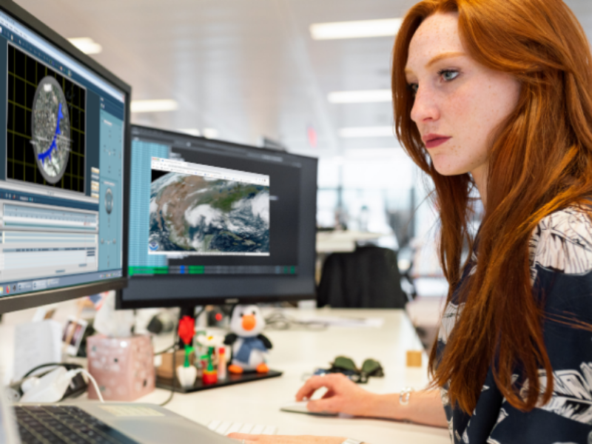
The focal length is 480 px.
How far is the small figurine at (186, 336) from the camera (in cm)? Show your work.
Opposite edges: (184, 315), (187, 388)
Physical span ≈ 14.8 cm
Span in pixels = √((187 − 184)² + (388 − 315)²) = 73 px
Distance from the camera = focal length × physical span ÷ span in pixels = 480 × 14.8 ÷ 73 = 97.3 cm
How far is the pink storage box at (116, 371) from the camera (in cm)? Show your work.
Opposite edges: (87, 367), (154, 367)
Physical span ≈ 12.1 cm
Span in pixels = 154 − 87 = 67 px
Distance from the camera = focal length × physical span ÷ span in pixels = 480 × 12.1 ÷ 67 = 86.7 cm
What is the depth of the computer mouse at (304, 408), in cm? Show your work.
Opposite edges: (281, 407), (338, 413)
Physical span ≈ 10.3 cm
Span in pixels = √((338 − 281)² + (413 − 407)²) = 57 px
Distance from the camera = focal length × physical span ÷ span in pixels = 480 × 10.3 ÷ 57 = 86.7 cm
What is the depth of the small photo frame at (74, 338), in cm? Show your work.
Opposite edges: (78, 318), (66, 354)
Physical span ≈ 8.5 cm
Span in pixels = √((78 − 66)² + (354 − 318)²) = 38 px
Distance from the camera = focal length × physical span ÷ span in pixels = 480 × 8.5 ÷ 38 = 107.4 cm
